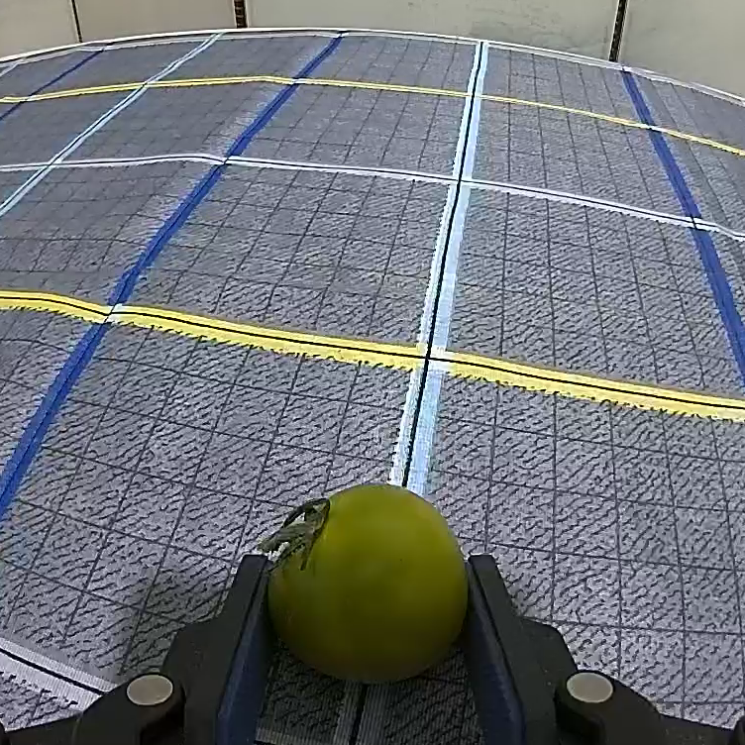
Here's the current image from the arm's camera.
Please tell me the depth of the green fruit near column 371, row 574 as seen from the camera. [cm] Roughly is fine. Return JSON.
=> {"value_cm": 10}
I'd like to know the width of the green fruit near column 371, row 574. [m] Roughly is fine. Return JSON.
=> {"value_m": 0.03}
